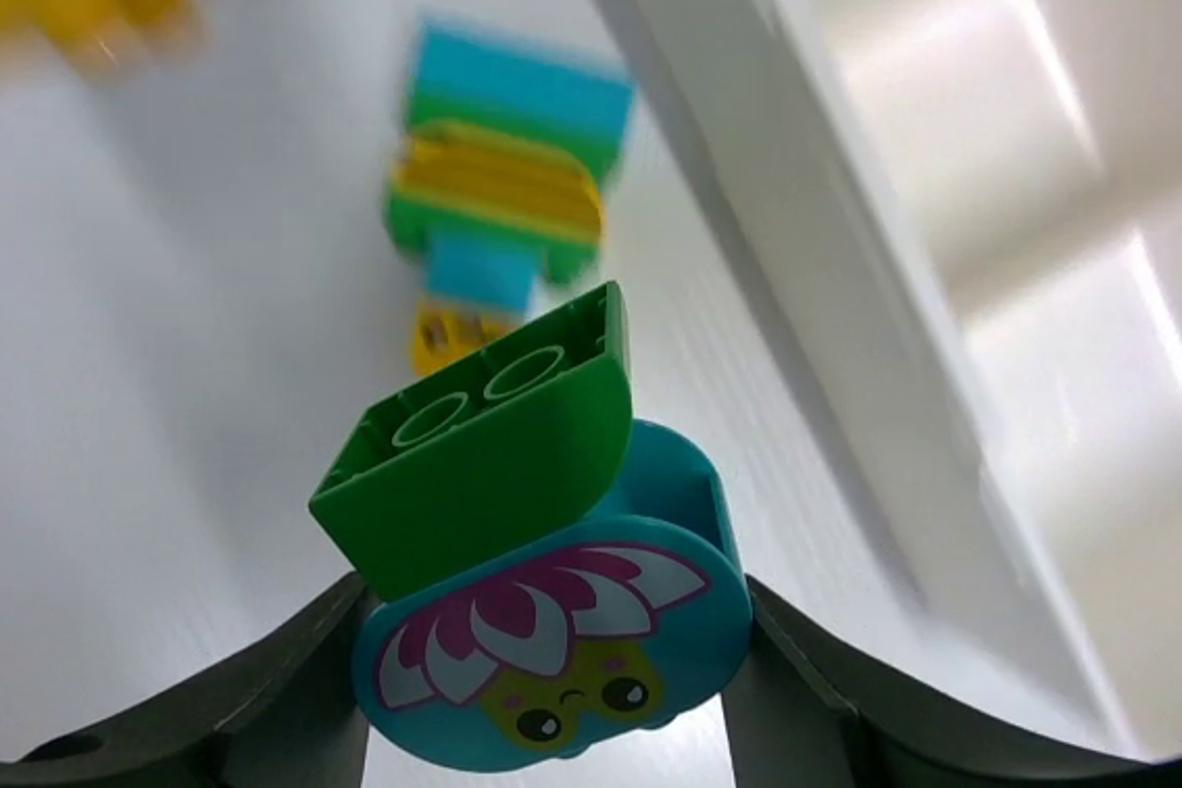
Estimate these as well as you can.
Prompt: Which is nearer to bumping into the top border of the picture: the green curved plastic brick seen at (486, 457) or the green lego brick seen at (430, 105)?
Response: the green lego brick

Prompt: If depth is the z coordinate along the optical axis, pointing away from the lens, is the depth of the green curved plastic brick seen at (486, 457) lower than that of the green lego brick seen at (430, 105)?
Response: yes

Prompt: If a cord tied at the lens exactly reached the green curved plastic brick seen at (486, 457), would it be too short for the green lego brick seen at (430, 105)?
Response: yes

